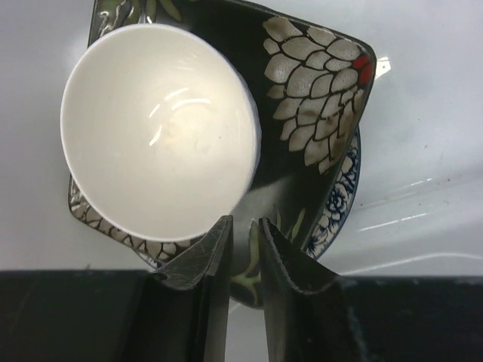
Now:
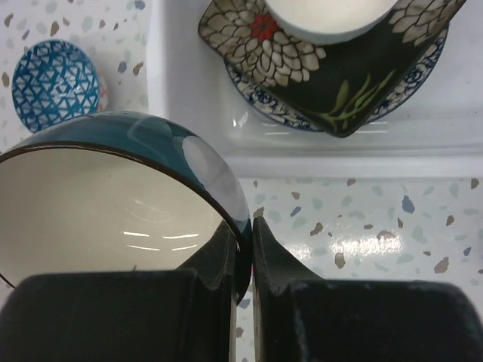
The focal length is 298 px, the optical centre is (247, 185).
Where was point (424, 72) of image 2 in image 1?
[346, 198]
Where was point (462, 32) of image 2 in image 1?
[397, 83]
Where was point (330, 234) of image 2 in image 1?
hidden
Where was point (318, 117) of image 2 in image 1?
[233, 282]
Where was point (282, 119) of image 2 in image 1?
hidden
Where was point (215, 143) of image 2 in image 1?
hidden
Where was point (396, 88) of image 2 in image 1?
[319, 219]
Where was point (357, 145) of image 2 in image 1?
hidden
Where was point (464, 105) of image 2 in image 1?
[430, 176]
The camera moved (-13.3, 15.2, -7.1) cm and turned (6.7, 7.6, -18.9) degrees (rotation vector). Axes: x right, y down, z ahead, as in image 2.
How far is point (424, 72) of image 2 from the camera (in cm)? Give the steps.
In image 1: (346, 198)
Lens distortion: small
With the camera's turn undone = (346, 198) rotated by (-6.7, -7.6, 18.9) degrees = (291, 256)
Disparity in y = 256 - 72 = 184 px
Pixels from centre = 256 - 185 = 71 px
Depth = (focal length × move down - pixels from centre × move ahead) / disparity = (298 × 15.2 - 71 × (-7.1)) / 184 = (4529.6 - (-504.1)) / 184 = 5033.7 / 184 = 27.4 cm
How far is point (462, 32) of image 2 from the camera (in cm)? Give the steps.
In image 1: (397, 83)
Lens distortion: small
With the camera's turn undone = (397, 83) rotated by (-6.7, -7.6, 18.9) degrees = (365, 168)
Disparity in y = 168 - 32 = 136 px
Pixels from centre = 168 - 185 = -17 px
Depth = (focal length × move down - pixels from centre × move ahead) / disparity = (298 × 15.2 - (-17) × (-7.1)) / 136 = (4529.6 - 120.7) / 136 = 4408.9 / 136 = 32.4 cm
